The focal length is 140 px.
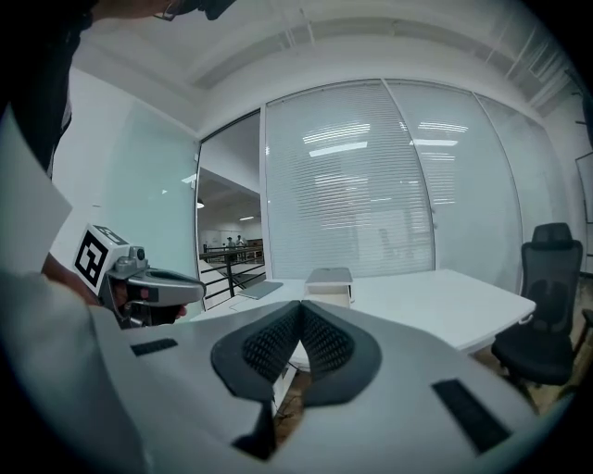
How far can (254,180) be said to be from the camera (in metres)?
3.06

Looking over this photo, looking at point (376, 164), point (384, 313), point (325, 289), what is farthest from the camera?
point (376, 164)

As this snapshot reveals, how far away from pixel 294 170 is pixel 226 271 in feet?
6.40

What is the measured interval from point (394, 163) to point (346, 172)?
31.3 centimetres

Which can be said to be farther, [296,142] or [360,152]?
[296,142]

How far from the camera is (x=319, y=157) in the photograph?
87.1cm

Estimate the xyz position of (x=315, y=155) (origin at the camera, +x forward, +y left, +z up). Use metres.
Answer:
(0.880, -0.116, 0.531)

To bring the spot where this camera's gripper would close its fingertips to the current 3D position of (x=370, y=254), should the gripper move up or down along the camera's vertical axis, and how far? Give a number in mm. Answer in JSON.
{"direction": "down", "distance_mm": 66}

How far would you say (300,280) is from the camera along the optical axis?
0.84 meters

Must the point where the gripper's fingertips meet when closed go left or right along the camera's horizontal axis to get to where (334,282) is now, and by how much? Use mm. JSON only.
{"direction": "right", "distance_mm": 147}

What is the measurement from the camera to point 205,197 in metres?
3.52

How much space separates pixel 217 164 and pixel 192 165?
85.8 centimetres

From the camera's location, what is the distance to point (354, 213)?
0.79 metres

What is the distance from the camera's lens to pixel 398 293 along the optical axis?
47.7cm

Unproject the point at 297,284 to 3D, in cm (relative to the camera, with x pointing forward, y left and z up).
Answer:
(77.6, 0.4, -29.4)

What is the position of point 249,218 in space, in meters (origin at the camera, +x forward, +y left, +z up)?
(3.424, 1.239, 0.398)

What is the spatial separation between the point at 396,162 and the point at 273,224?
2.957 feet

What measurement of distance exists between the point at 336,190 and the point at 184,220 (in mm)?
1458

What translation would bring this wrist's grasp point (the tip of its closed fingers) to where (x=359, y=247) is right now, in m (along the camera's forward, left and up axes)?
(0.673, -0.367, -0.029)

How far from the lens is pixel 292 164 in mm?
934

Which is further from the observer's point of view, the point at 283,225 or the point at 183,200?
the point at 183,200

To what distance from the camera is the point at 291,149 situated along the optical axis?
0.94 m

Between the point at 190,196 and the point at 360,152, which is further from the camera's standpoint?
the point at 190,196

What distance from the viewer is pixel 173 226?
108.0 cm

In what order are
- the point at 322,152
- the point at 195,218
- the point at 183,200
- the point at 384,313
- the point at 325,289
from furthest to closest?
1. the point at 195,218
2. the point at 183,200
3. the point at 322,152
4. the point at 325,289
5. the point at 384,313

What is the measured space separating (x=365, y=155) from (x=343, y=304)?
2.812 ft

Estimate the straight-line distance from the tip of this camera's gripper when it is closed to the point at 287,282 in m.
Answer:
0.77
